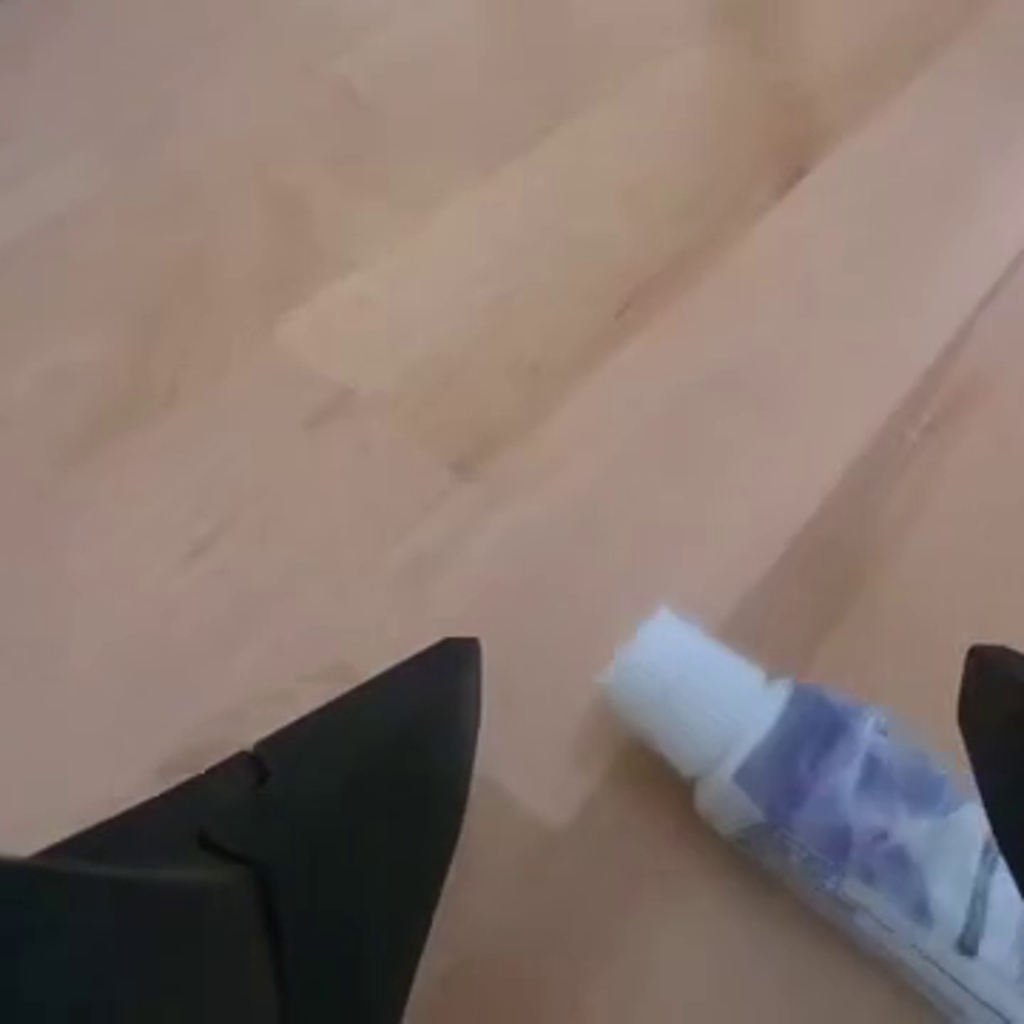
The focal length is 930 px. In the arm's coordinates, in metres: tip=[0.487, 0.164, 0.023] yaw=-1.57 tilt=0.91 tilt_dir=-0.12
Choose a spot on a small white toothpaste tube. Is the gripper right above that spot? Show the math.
Small white toothpaste tube: pixel (846, 812)
Spot straight below the gripper: (712, 714)
Error right in the image ≈ 0.017 m
Error up in the image ≈ -0.012 m
Image right, in the arm's axes = (cos(yaw), sin(yaw)) = (cos(-1.57), sin(-1.57)) = (0.001, -1.000)
Image up, in the arm's axes = (-sin(yaw), cos(yaw)) = (1.000, 0.001)
Move = error right * image right + error up * image up = 0.017 * (0.001, -1.000) + (-0.012) * (1.000, 0.001) = (-0.012, -0.017) m
New position = tip + move = (0.487, 0.164) + (-0.012, -0.017) = (0.475, 0.147) m
Length of the move = sqrt((-0.012)^2 + (-0.017)^2) = 0.021 m
Lined up (within 0.02 m)? 0.021 >= 0.02, so no
